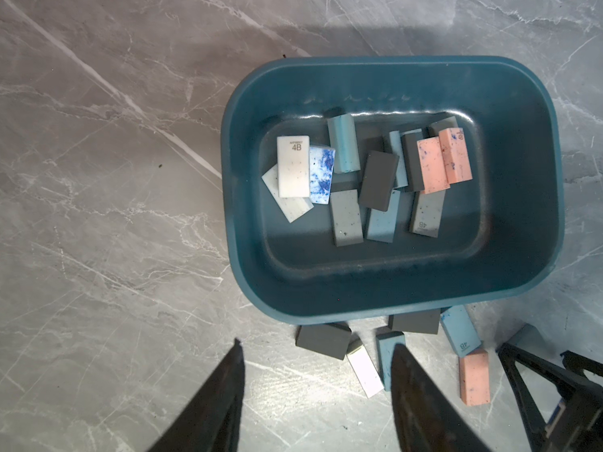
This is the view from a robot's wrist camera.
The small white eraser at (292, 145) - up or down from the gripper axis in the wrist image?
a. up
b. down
a. up
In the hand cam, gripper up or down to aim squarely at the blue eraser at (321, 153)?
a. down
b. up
b. up
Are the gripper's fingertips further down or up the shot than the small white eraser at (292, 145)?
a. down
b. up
a. down
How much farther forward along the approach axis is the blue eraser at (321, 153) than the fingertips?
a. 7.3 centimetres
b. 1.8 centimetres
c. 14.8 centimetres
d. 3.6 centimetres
c. 14.8 centimetres
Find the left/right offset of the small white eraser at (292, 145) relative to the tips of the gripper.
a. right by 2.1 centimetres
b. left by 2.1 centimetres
b. left by 2.1 centimetres
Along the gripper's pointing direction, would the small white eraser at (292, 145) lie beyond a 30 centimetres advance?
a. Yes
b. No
b. No
